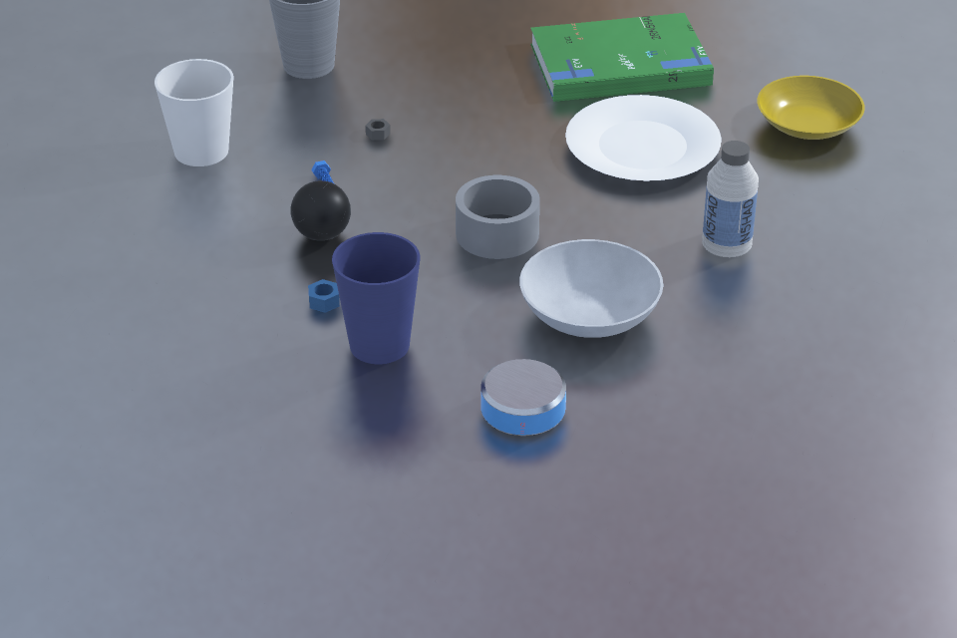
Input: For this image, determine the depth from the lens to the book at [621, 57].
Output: 2.52 meters.
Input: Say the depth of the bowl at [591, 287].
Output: 2.18 meters.
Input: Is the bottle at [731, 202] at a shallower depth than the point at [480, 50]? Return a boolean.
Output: True
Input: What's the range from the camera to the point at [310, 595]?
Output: 1.83 meters.
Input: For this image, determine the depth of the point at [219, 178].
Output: 2.35 meters.
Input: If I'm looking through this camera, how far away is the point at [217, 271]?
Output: 2.21 meters.
